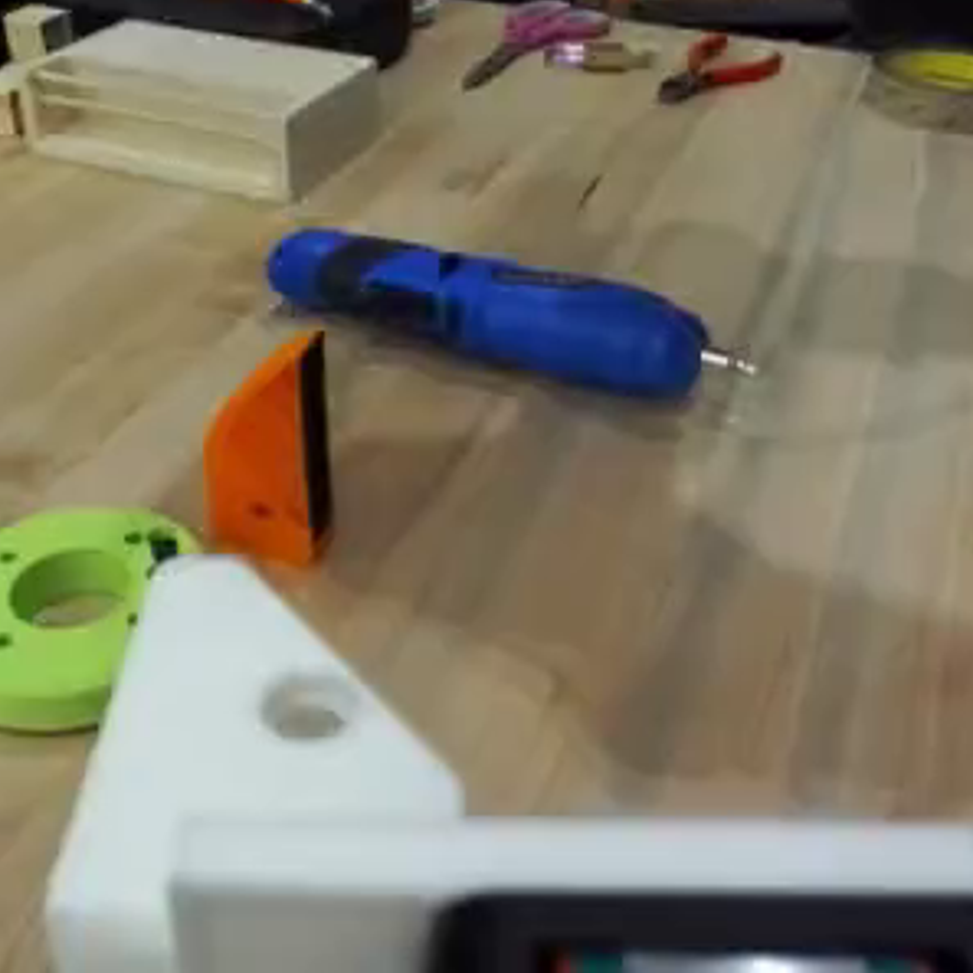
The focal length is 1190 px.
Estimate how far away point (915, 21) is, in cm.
220.8
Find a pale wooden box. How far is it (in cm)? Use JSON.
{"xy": [188, 106], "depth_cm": 68.3}
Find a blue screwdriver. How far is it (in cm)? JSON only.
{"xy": [493, 316], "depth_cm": 51.0}
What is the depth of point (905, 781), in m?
0.35
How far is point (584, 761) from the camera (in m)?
0.35
